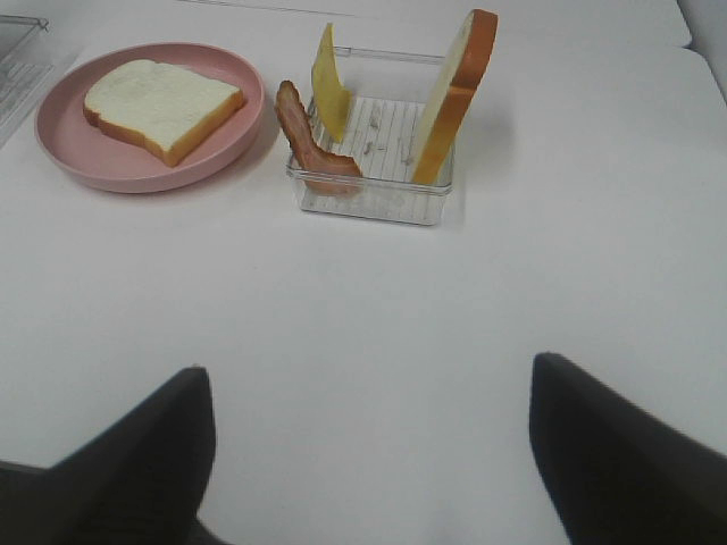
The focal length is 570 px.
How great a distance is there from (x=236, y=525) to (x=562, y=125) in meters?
0.46

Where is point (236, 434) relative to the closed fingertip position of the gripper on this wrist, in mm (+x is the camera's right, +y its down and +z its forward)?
(-80, 84, 240)

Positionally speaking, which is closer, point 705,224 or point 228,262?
point 228,262

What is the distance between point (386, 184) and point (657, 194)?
0.25m

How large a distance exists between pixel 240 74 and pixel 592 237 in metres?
0.37

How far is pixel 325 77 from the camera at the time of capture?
523 mm

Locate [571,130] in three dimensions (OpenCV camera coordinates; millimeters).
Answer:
(205, -120, 562)

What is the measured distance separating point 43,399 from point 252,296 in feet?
0.49

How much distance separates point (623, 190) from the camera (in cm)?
50.8

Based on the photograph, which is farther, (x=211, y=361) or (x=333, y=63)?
(x=333, y=63)

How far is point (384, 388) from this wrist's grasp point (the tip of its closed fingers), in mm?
267

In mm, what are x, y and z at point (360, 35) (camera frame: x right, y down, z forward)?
(-3, -253, 669)

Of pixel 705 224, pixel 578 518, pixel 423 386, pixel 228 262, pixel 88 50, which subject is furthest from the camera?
pixel 88 50

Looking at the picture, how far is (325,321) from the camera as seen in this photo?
16.32 inches

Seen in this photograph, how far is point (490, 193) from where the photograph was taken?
1.651 feet

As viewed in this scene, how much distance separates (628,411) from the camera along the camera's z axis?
0.09 meters

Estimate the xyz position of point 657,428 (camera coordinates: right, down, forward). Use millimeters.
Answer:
(45, 27, 87)

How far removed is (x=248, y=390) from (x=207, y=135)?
0.27 meters

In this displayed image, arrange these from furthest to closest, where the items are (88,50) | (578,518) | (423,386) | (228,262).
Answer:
1. (88,50)
2. (228,262)
3. (423,386)
4. (578,518)

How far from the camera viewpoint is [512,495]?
1.110 ft

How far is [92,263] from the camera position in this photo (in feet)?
1.46

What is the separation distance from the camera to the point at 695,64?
2.095 ft

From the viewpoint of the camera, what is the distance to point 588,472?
95 millimetres

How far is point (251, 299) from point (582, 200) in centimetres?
29.6

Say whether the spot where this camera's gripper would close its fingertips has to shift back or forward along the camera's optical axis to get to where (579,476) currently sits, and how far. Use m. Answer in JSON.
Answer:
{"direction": "back", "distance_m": 0.022}

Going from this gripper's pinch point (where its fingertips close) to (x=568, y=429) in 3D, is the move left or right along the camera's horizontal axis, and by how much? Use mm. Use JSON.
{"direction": "right", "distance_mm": 36}
